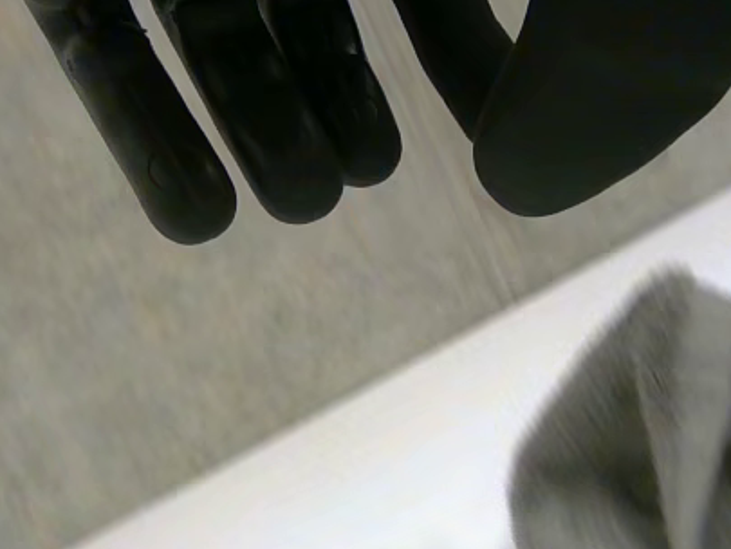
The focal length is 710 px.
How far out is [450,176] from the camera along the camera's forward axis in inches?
26.87

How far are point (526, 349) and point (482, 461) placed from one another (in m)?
0.164

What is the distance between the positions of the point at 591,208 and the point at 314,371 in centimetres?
31.9

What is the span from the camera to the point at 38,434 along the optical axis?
2.092 ft

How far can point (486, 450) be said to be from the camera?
44.9 cm

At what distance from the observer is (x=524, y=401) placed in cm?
48.7

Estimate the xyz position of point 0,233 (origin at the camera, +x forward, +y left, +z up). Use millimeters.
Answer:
(615, 315, 36)

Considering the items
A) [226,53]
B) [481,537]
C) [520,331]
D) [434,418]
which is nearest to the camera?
[226,53]

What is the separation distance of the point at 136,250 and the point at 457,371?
0.303m

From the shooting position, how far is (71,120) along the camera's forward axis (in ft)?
2.019

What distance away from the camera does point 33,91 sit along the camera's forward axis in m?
0.607

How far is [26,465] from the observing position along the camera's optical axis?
2.095ft

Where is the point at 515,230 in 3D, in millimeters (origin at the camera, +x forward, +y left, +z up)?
(699, -149, 44)

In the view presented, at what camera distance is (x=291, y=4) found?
13.4 centimetres

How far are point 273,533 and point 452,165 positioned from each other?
372 millimetres

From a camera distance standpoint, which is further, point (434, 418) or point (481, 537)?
point (434, 418)

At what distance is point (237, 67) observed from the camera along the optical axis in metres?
0.125

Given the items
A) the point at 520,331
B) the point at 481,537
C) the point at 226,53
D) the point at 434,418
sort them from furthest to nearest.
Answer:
the point at 520,331, the point at 434,418, the point at 481,537, the point at 226,53

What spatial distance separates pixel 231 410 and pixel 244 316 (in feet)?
0.288

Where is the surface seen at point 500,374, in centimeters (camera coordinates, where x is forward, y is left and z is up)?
(55.4, -10.5, -7.7)

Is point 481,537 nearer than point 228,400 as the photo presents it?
Yes

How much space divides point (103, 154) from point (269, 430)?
0.961ft
